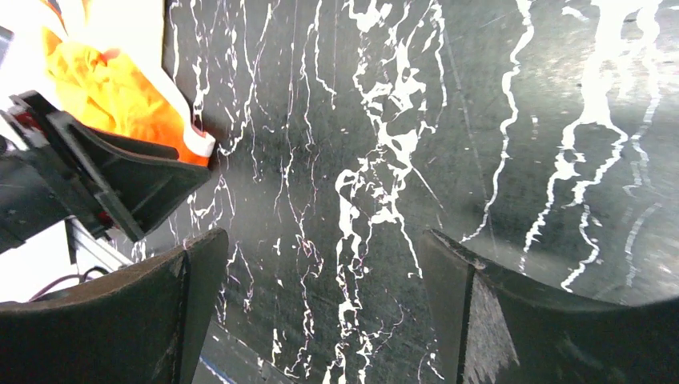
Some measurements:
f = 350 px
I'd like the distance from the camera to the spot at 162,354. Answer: 0.092 m
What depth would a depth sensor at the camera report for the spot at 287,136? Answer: 0.278 m
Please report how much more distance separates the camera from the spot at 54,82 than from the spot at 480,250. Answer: 0.221 m
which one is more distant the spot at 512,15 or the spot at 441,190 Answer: the spot at 441,190
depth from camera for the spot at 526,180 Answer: 0.183 m
